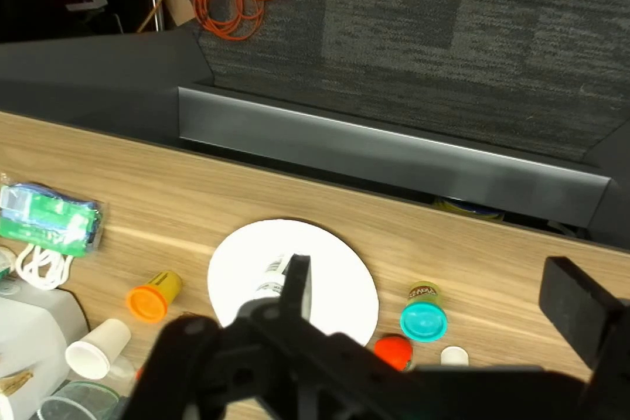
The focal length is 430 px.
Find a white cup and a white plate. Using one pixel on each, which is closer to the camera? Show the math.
White cup: at (91, 354), depth ≈ 60.4 cm
White plate: at (343, 290), depth ≈ 53.6 cm
Compare the depths: 53.6 < 60.4
Closer to the camera: white plate
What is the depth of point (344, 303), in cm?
54.4
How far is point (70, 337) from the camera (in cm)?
61.5
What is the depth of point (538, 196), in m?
1.27
